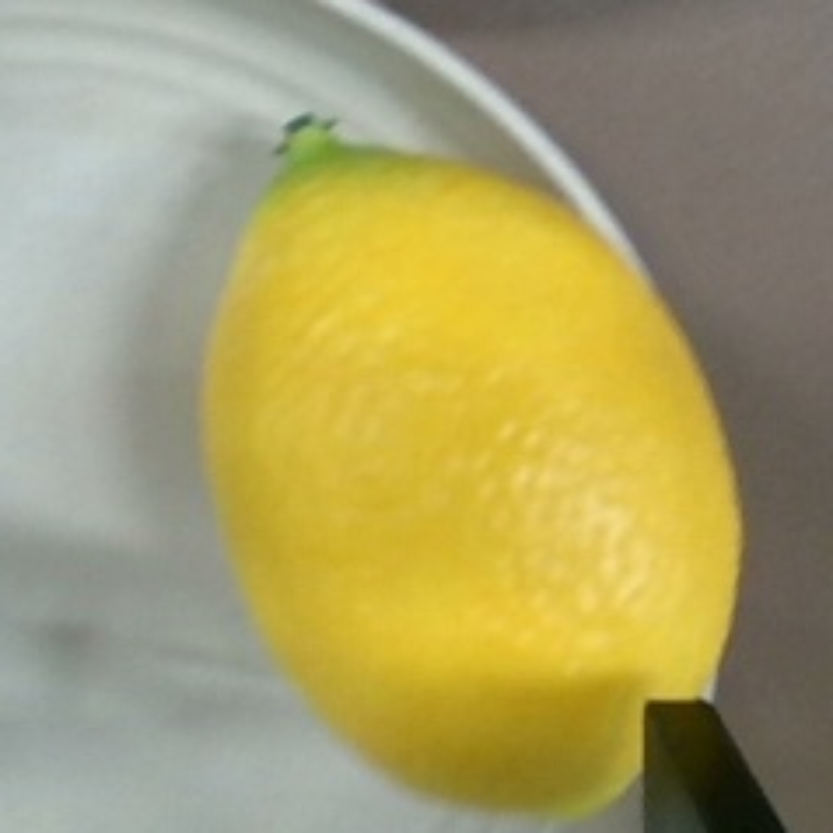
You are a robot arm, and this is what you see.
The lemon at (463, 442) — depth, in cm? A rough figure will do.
15 cm
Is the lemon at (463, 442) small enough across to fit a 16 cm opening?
Yes
